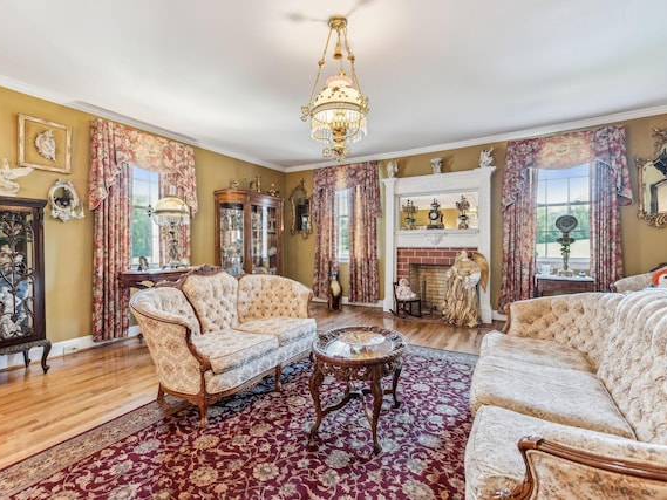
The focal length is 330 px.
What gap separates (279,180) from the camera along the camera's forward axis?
6.91 meters

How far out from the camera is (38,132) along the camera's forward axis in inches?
133

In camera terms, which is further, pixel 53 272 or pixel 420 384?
pixel 53 272

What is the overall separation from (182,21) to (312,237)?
4.71 m

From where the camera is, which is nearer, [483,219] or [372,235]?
[483,219]

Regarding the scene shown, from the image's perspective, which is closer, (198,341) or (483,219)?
(198,341)

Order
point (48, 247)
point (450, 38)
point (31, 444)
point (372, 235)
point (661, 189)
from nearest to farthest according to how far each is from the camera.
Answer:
point (31, 444) → point (450, 38) → point (48, 247) → point (661, 189) → point (372, 235)

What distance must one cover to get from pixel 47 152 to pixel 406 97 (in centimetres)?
396

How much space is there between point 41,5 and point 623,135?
5.99 metres

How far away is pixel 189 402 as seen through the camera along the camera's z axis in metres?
2.49

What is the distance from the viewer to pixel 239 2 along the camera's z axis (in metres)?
2.18

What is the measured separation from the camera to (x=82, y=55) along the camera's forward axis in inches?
107

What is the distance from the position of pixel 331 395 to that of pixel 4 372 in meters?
3.13

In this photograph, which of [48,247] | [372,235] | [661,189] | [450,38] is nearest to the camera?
[450,38]

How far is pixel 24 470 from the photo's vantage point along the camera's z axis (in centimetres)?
175

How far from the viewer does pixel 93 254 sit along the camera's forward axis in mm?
3819

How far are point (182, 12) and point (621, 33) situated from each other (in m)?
3.29

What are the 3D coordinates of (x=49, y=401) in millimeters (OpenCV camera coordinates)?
(-2233, 1189, 2523)

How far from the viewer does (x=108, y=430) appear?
2.13 m

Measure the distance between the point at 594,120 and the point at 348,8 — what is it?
3.98 m

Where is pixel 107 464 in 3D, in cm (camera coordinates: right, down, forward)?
(-127, 120, 180)

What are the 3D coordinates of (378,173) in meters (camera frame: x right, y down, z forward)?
(0.81, -1.40, 6.03)

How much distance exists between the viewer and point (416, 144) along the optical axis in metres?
5.46
